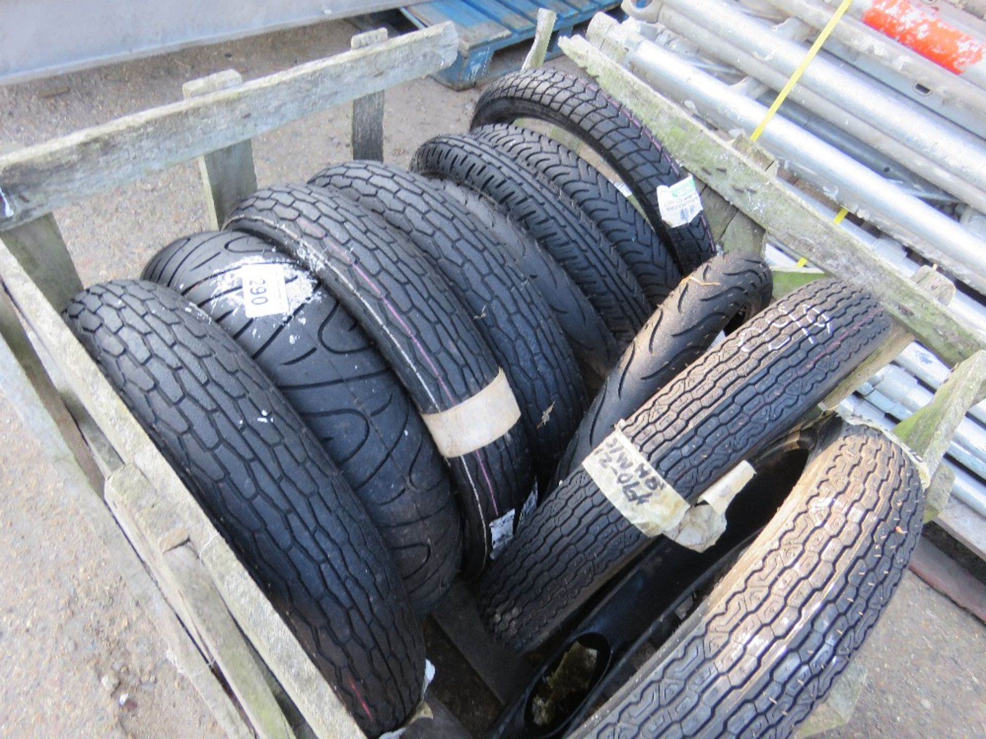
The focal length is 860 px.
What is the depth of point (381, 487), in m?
0.856
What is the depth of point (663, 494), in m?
0.802
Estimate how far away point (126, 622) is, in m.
1.162
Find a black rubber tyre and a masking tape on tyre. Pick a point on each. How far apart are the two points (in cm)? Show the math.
Black rubber tyre: pixel (683, 450), depth ≈ 80.5 cm
Masking tape on tyre: pixel (661, 496), depth ≈ 80.2 cm
Offset across the image ≈ 4.8 cm
Depth offset = 80.5 − 80.2 = 0.3 cm
Straight-line distance = √(offset across the image² + depth offset²) = √(4.8² + 0.3²) = 4.8 cm
